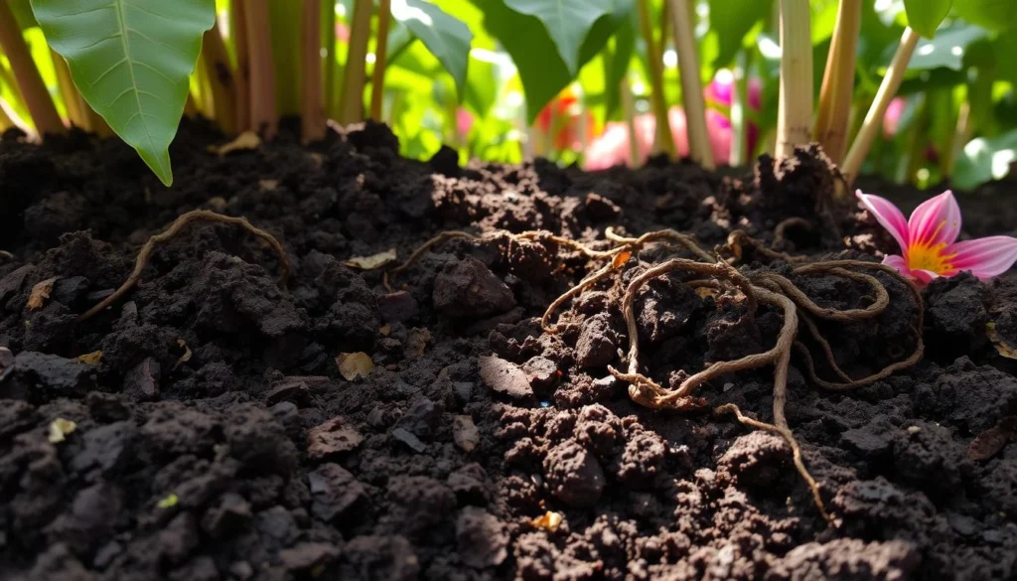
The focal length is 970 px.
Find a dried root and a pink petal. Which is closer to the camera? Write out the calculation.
Dried root: at (751, 295), depth ~ 45.4 cm
Pink petal: at (887, 217), depth ~ 54.2 cm
Compare the depths: 45.4 < 54.2
Closer to the camera: dried root
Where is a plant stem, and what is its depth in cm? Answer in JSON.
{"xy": [879, 105], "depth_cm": 60.9}
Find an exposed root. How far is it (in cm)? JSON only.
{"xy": [171, 234], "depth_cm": 49.4}
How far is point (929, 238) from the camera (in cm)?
55.2
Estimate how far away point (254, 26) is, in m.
0.628
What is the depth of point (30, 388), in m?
0.421
